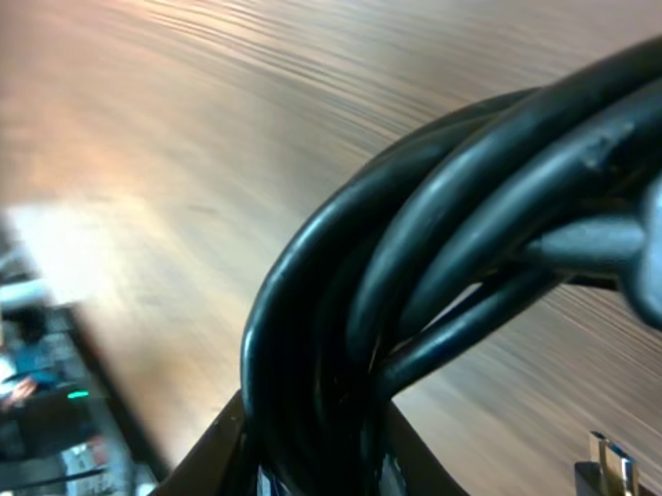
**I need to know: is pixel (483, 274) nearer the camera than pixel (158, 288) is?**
yes

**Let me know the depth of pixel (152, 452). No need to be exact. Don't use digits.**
forty centimetres

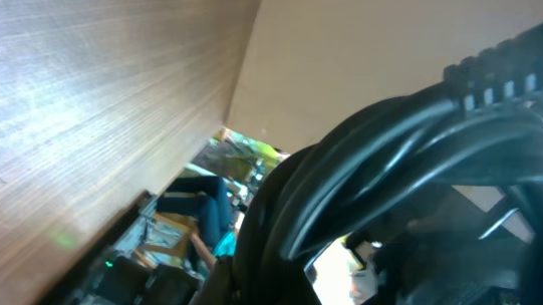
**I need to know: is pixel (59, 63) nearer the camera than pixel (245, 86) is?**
yes

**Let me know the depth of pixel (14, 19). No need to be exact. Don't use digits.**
twenty-one centimetres

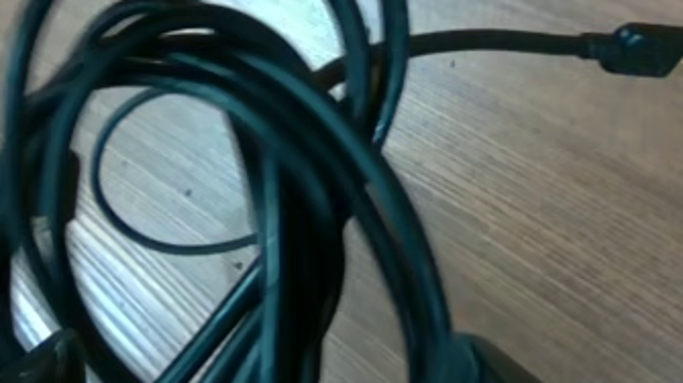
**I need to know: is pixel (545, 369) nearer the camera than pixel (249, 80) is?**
no

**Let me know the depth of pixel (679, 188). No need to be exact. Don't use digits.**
thirty-two centimetres

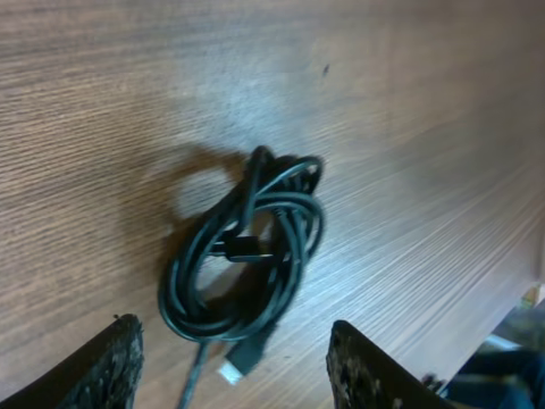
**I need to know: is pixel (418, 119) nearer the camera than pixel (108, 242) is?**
no

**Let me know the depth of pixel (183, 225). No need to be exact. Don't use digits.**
twenty-two centimetres

